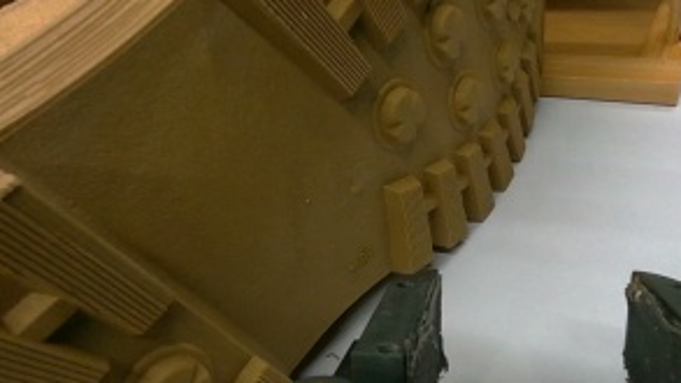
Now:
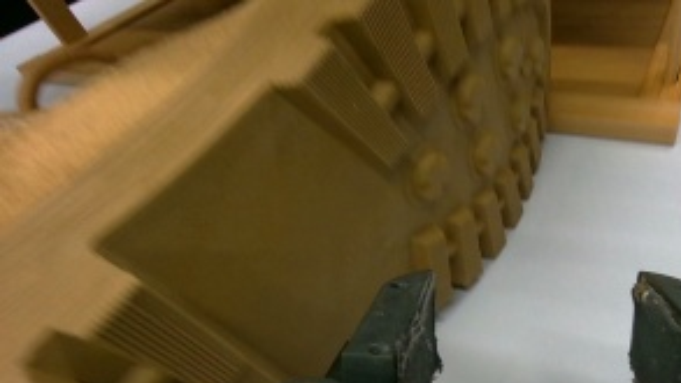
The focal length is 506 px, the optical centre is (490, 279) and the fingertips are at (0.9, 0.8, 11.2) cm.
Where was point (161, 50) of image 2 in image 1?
out of view
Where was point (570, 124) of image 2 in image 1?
[566, 86]
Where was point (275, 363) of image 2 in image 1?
[222, 312]
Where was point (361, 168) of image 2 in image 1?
[318, 94]
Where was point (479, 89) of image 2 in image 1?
[456, 20]
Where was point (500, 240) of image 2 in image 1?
[488, 203]
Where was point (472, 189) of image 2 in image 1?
[454, 138]
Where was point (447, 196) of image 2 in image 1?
[422, 140]
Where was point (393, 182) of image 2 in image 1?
[358, 116]
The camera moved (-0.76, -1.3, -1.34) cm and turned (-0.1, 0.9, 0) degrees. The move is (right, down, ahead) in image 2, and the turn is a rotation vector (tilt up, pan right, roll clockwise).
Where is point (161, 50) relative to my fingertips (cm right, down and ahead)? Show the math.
In image 1: out of view, so can't triangulate
Depth ≈ 12.0 cm
Right of the camera = (x - centre x) × depth / focal length = (161 - 490) × 12.0 / 506 = -7.8 cm
Down from the camera = (y - centre y) × depth / focal length = (50 - 279) × 12.0 / 506 = -5.4 cm
Offset = (right, down, depth) - fingertips = (-7.8, -5.4, 12.0) - (0.9, 0.8, 11.2) = (-8.7, -6.2, 0.8) cm
Is that point where the fingertips would close? no
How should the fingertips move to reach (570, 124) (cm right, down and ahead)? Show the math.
In image 1: (566, 86)
Lens distortion: small
With the camera's turn undone = (566, 86) rotated by (0.1, -0.9, 0) degrees = (558, 85)
Shift in y = 85 - 124 = -39 px
Pixels from centre = 85 - 279 = -194 px
Depth = (focal length × move down - pixels from centre × move ahead) / shift = (506 × (-1.3) - (-194) × (-1.34)) / (-39) = (-657.8 - 259.96) / (-39) = -917.76 / (-39) = 23.5 cm
Right of the camera = (x - centre x) × depth / focal length = (570 - 490) × 23.5 / 506 = 3.7 cm
Down from the camera = (y - centre y) × depth / focal length = (124 - 279) × 23.5 / 506 = -7.2 cm
Offset = (right, down, depth) - fingertips = (3.7, -7.2, 23.5) - (0.9, 0.8, 11.2) = (2.8, -8.0, 12.3) cm
Is that point where the fingertips would close? no
